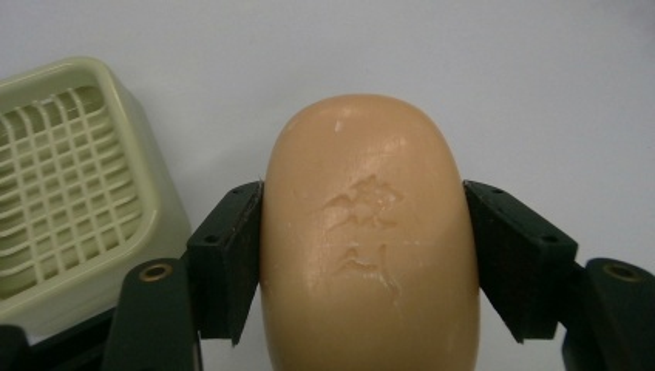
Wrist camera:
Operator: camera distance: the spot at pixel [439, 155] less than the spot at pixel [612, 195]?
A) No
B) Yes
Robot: B
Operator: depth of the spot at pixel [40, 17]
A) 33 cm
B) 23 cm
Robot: B
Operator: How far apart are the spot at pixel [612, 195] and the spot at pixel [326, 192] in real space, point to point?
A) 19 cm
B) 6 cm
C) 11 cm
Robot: A
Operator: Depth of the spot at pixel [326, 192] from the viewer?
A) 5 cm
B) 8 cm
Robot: B
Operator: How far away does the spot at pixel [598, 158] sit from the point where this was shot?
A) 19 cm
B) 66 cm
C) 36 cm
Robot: A
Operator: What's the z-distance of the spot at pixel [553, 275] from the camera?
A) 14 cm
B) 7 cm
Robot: B
